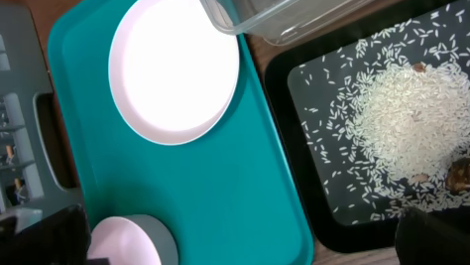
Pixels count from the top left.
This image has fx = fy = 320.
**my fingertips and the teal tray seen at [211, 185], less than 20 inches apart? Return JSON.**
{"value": true}

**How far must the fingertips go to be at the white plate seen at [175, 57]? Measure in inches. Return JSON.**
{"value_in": 12.7}

